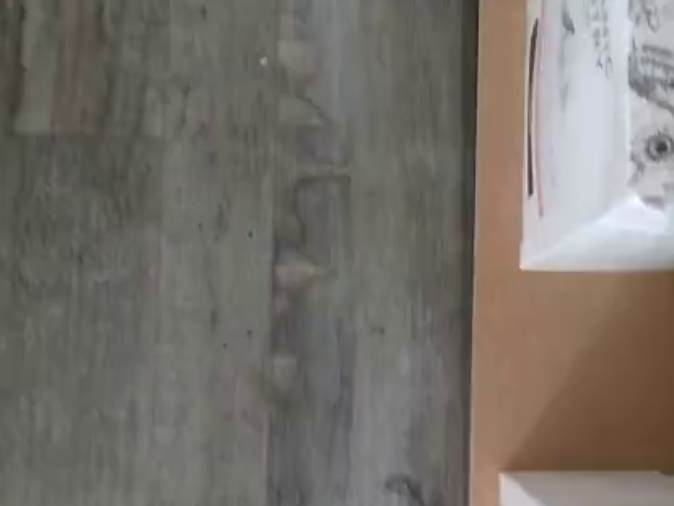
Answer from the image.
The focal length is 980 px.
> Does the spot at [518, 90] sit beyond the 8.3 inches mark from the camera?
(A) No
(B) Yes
B
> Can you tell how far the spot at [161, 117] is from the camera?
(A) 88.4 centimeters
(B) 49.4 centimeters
B
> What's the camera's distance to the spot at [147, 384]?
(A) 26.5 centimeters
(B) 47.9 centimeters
B
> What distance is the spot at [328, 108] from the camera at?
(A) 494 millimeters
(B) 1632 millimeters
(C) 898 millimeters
A
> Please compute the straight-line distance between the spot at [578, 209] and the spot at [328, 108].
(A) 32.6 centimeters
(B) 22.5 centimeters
B
